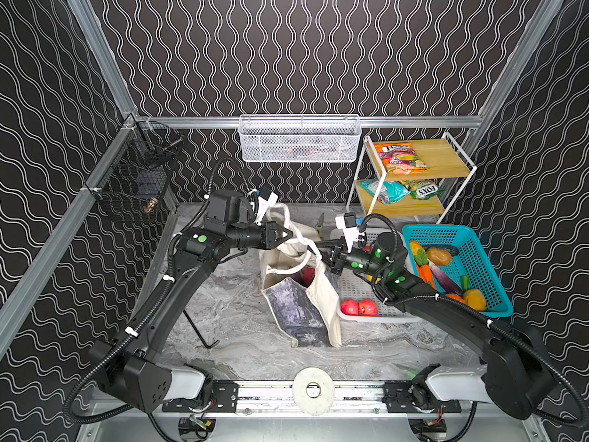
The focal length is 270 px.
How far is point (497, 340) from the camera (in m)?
0.44
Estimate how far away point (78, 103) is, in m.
0.71
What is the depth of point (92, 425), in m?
0.72
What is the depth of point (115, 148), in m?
0.83
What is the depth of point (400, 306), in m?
0.60
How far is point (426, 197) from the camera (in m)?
1.01
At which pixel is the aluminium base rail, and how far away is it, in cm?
(269, 397), 77.2 cm
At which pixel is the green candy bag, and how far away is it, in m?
(423, 189), 1.019 m
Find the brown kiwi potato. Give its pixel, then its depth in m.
(443, 259), 1.000 m
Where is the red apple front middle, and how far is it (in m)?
(367, 307), 0.867 m
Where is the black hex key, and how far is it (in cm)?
(186, 313), 91.3 cm
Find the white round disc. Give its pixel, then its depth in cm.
(311, 406), 74.2 cm
